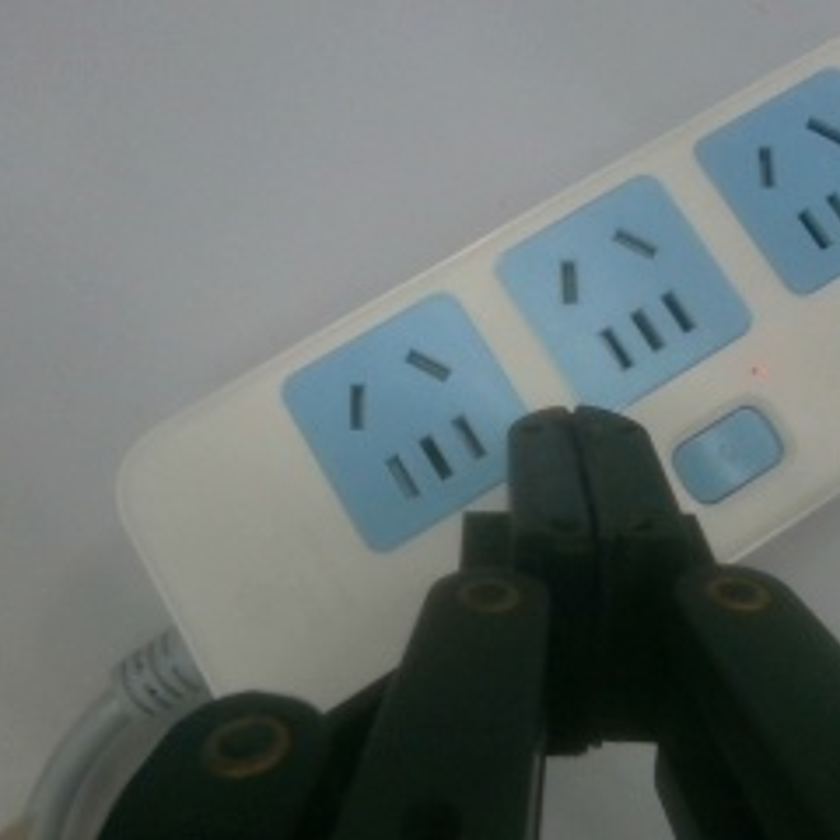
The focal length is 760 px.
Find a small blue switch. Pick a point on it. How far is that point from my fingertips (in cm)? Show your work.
Where the fingertips would meet: at (562, 464), depth ≈ 11.2 cm
Small blue switch: at (722, 460), depth ≈ 12.8 cm
Forward = object depth - fingertip depth = 12.8 - 11.2 = 1.6 cm
Right of the fingertips ≈ 2.8 cm
Down from the fingertips ≈ 0.0 cm
Total distance = √(forward² + right² + down²) = √(1.6² + 2.8² + 0.0²) = 3.2 cm
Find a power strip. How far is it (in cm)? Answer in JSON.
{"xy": [799, 278], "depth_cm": 13.3}
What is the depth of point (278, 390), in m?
0.130
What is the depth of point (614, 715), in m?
0.080
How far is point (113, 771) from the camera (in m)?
0.146
